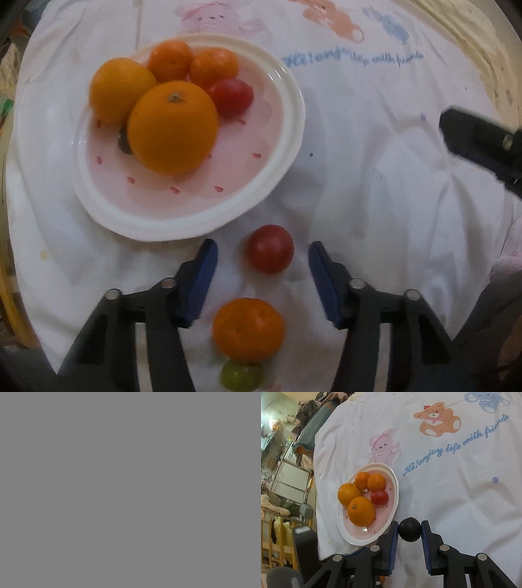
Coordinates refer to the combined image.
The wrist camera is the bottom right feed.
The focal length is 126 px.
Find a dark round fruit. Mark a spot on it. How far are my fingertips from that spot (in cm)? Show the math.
Where the fingertips would meet: at (411, 527), depth ≈ 12.9 cm
Dark round fruit: at (409, 529), depth ≈ 10.9 cm
Forward = object depth − fingertip depth = 10.9 − 12.9 = -2.0 cm
Right of the fingertips ≈ -0.1 cm
Down from the fingertips ≈ -0.4 cm
Total distance = √(forward² + right² + down²) = √((-2.0)² + (-0.1)² + (-0.4)²) = 2.0 cm
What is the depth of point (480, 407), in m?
0.211
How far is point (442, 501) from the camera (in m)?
0.202
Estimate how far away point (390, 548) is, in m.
0.077
